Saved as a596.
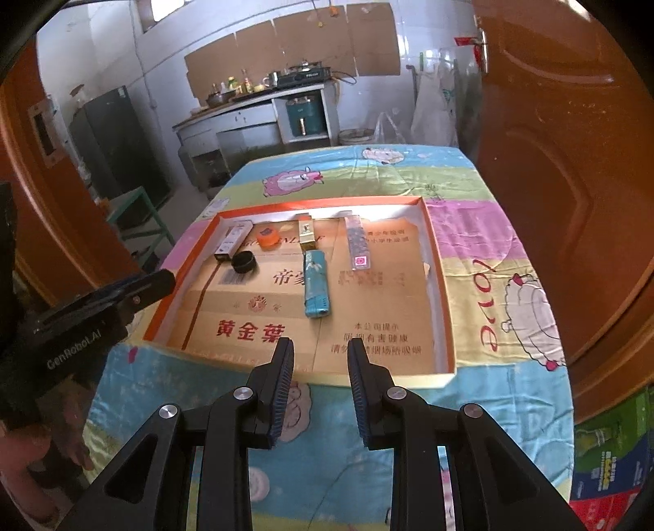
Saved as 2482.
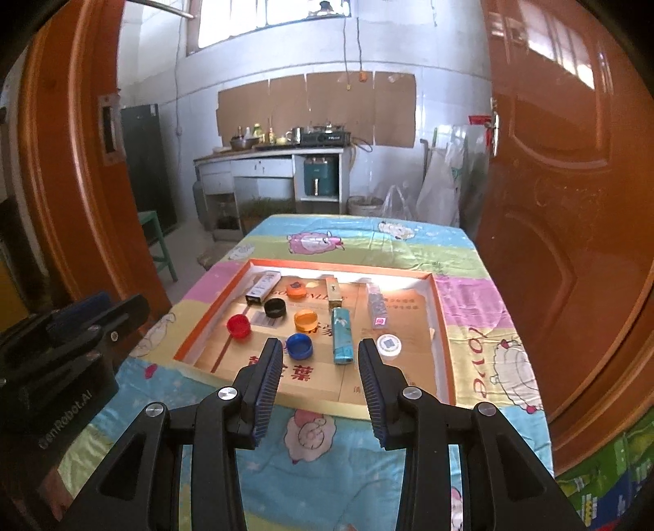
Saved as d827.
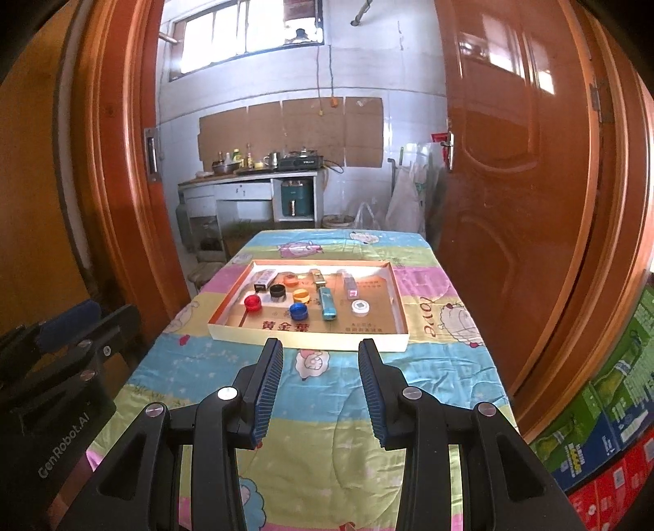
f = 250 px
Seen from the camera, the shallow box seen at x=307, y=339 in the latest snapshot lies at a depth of 34.4 centimeters.
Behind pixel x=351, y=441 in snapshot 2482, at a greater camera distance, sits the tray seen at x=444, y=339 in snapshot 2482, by 6.6 centimeters.
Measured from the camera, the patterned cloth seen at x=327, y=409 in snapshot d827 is 26.5 centimeters away.
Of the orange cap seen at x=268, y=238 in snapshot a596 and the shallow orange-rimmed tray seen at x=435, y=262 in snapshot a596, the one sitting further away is the orange cap.
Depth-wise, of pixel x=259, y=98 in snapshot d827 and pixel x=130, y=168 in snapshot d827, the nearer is pixel x=130, y=168 in snapshot d827.
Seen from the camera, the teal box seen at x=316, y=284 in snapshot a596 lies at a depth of 24.5 centimeters.
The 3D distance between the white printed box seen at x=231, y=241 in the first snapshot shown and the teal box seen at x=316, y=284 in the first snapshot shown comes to 15.4 centimeters.
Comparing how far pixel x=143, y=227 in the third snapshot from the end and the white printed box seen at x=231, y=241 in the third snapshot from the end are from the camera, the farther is pixel x=143, y=227 in the third snapshot from the end.
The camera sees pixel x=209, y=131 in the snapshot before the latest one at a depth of 202.7 centimeters.
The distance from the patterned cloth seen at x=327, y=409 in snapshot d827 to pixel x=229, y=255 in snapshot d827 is 205.5 centimeters.
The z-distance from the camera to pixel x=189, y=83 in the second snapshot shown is 174.1 centimeters.
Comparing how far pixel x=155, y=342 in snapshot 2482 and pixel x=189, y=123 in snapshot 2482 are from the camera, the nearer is pixel x=155, y=342 in snapshot 2482.
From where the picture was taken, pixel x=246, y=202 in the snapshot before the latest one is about 196.8 centimeters away.
